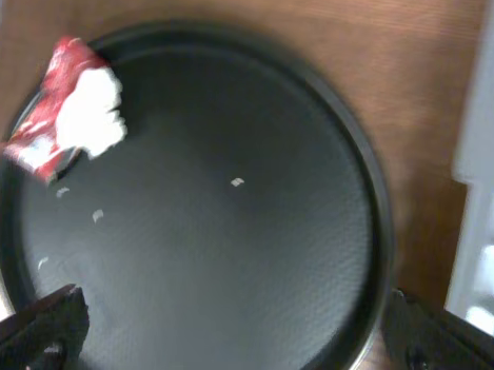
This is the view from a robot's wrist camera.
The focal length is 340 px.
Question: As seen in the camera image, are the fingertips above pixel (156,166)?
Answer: no

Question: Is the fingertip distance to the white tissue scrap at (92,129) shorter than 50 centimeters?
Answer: yes

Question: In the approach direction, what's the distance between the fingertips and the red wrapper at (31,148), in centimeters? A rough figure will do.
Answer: 22 centimeters

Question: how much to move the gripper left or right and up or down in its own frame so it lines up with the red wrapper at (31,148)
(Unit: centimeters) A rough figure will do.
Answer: 19 centimeters to the left, 3 centimeters down

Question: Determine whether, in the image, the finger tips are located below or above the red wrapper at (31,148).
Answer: below

